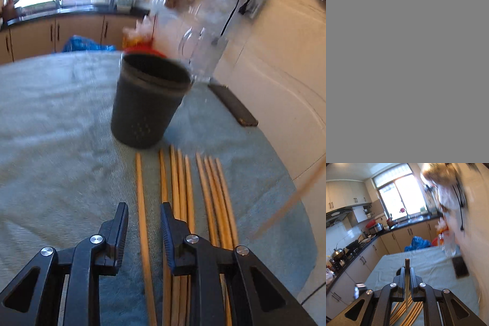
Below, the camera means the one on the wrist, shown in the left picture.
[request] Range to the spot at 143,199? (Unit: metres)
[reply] 0.172 metres
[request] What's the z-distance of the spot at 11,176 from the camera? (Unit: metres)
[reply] 0.127 metres
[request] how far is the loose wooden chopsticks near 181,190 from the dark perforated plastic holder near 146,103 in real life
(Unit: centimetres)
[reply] 10.4 centimetres
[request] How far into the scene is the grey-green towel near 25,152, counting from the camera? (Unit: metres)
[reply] 0.149 metres
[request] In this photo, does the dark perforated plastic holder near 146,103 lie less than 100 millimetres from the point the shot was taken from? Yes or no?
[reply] no
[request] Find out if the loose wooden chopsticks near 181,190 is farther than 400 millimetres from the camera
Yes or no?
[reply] no
